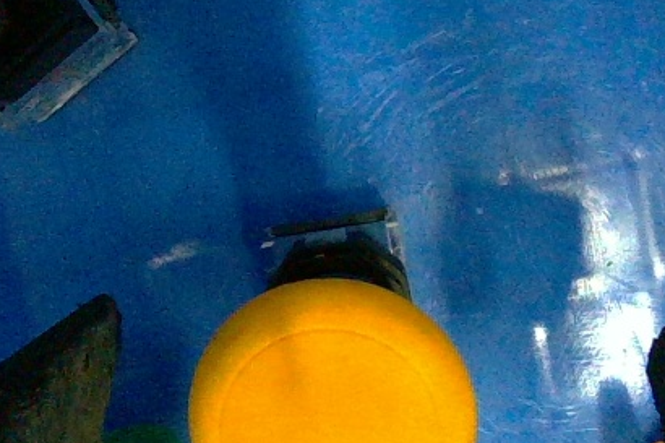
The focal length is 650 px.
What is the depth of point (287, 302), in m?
0.081
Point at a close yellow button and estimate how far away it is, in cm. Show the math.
Location: (334, 409)
Edges: (190, 418), (476, 418)
Size in pixels = 476 - 190 = 286 px
True size ≈ 3.6 cm
Distance from the camera = focal length · true size / size in pixels = 650 · 3.6 / 286 = 8.2 cm
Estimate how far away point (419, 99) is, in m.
0.147
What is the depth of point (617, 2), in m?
0.142
